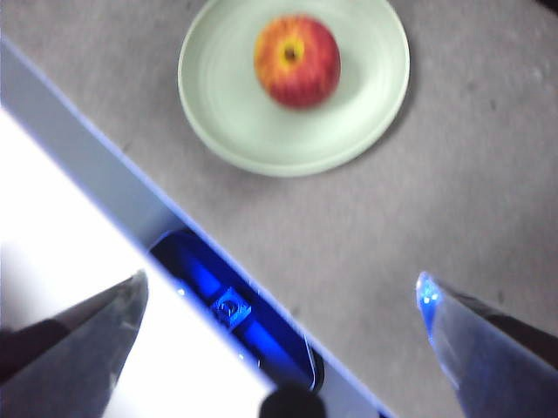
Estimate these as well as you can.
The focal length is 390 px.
For a straight-on approach to the apple, shift the end effector 0 inches right and 3 inches up.
The z-distance from the camera to the apple is 12 inches.
